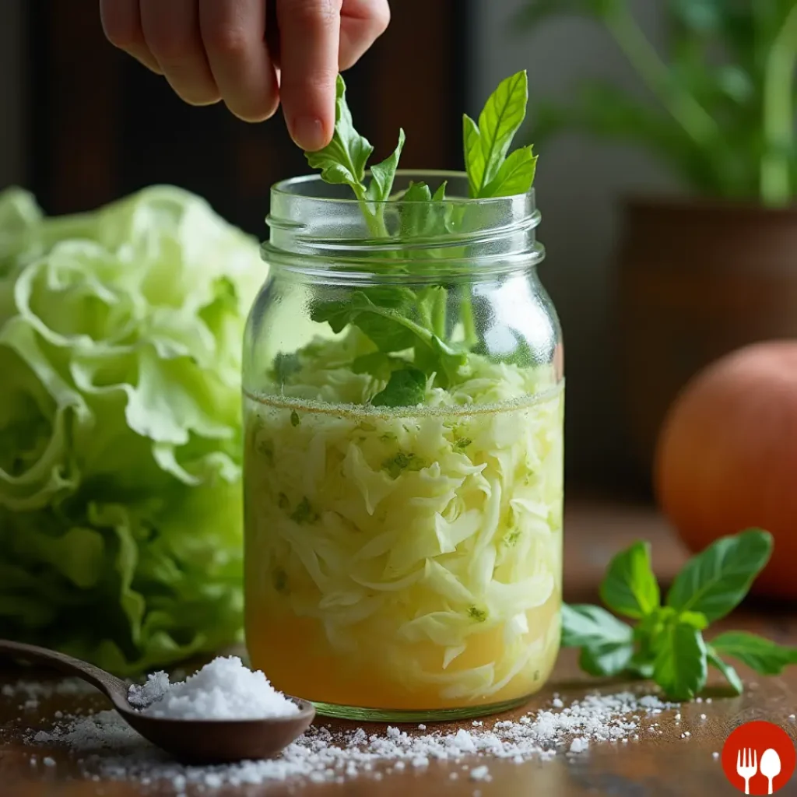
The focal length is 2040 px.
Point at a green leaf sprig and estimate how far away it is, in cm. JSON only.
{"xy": [421, 218], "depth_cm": 60.2}
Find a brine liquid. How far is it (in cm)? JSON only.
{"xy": [405, 552], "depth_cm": 59.9}
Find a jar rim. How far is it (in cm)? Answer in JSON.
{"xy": [400, 173], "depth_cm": 66.3}
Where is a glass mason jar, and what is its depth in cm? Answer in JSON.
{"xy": [402, 455], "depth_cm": 59.8}
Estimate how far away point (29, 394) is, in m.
0.67
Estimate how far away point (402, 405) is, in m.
0.60
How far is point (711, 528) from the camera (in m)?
0.77
